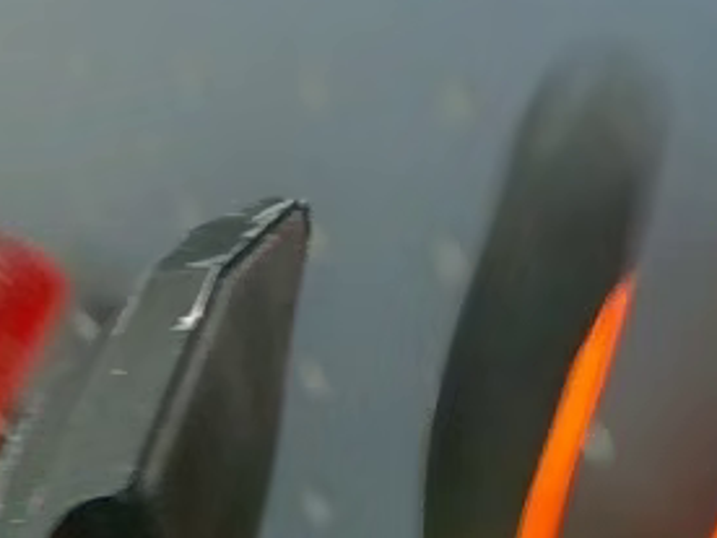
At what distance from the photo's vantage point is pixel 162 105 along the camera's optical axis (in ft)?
0.610

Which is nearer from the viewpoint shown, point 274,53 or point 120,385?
point 120,385

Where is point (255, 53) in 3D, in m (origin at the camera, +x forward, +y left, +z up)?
(0.173, 0.017, 0.036)

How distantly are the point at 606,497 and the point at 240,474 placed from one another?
0.259 feet

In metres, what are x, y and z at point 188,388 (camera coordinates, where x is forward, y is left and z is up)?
(0.091, 0.014, -0.010)

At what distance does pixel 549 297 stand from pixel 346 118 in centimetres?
6.0

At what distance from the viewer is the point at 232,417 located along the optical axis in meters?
0.100

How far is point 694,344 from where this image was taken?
146 mm

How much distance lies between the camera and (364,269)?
17.3cm

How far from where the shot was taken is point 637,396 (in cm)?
15.3

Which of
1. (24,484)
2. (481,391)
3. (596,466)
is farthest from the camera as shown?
(596,466)

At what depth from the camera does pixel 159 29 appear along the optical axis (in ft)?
0.597

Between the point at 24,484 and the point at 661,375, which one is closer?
the point at 24,484

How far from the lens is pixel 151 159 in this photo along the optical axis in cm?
19.0

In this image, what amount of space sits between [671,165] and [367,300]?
57 millimetres

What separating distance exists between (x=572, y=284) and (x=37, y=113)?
0.122 m

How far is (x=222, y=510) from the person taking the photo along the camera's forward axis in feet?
0.316

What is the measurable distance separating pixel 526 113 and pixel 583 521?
0.215ft

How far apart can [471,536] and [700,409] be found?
4.3 centimetres

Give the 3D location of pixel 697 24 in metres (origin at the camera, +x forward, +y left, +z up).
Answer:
(0.134, -0.046, 0.033)

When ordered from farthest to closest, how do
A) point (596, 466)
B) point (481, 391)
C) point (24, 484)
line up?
point (596, 466)
point (481, 391)
point (24, 484)

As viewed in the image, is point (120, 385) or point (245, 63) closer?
point (120, 385)

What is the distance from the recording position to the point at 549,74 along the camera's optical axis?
14.7 cm
